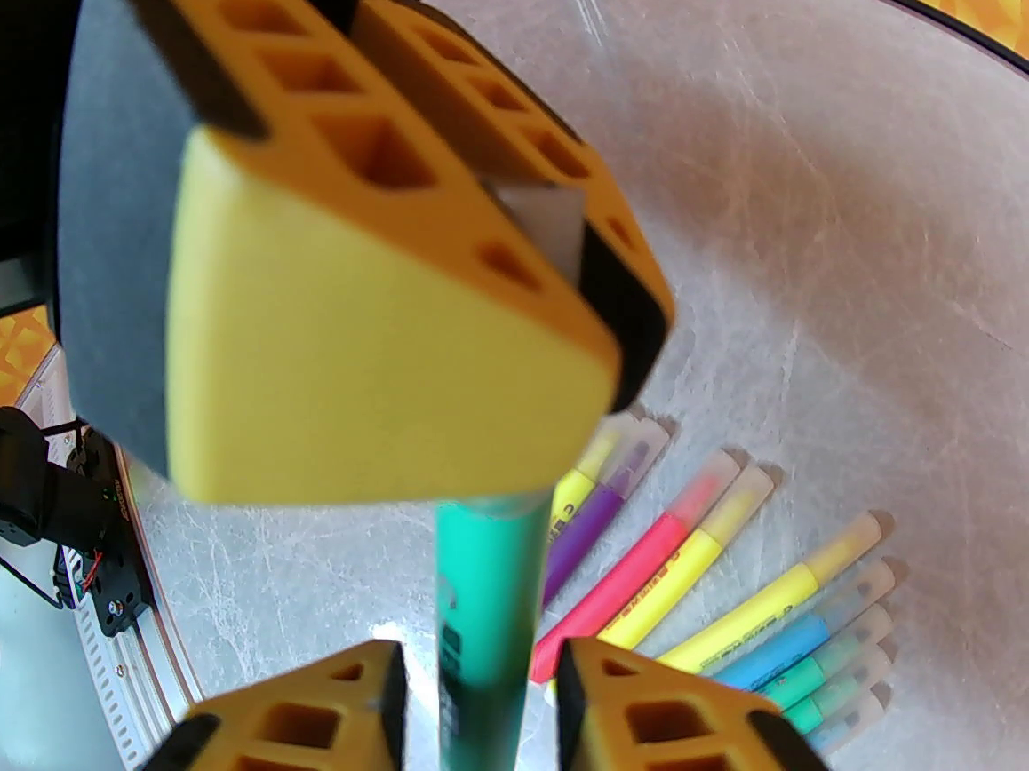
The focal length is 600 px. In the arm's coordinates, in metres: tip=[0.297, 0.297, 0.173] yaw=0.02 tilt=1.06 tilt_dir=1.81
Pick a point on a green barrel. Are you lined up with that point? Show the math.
Green barrel: at (488, 579)
Going straight down, the gripper lands at: (478, 648)
Offset right in the picture: about 0.011 m
Offset up in the picture: about 0.008 m
Picture right, in the arm's axes = (cos(yaw), sin(yaw)) = (cos(0.02), sin(0.02)) = (1.000, 0.020)
Picture up, in the arm's axes = (-sin(yaw), cos(yaw)) = (-0.020, 1.000)
Move = offset right * picture right + offset up * picture up = 0.011 * (1.000, 0.020) + 0.008 * (-0.020, 1.000) = (0.011, 0.008) m
Target = tip + move = (0.297, 0.297) + (0.011, 0.008) = (0.308, 0.305) m
Distance to move = sqrt(0.011^2 + 0.008^2) = 0.014 m
Lined up (within 0.02 m)? 0.014 < 0.02, so yes
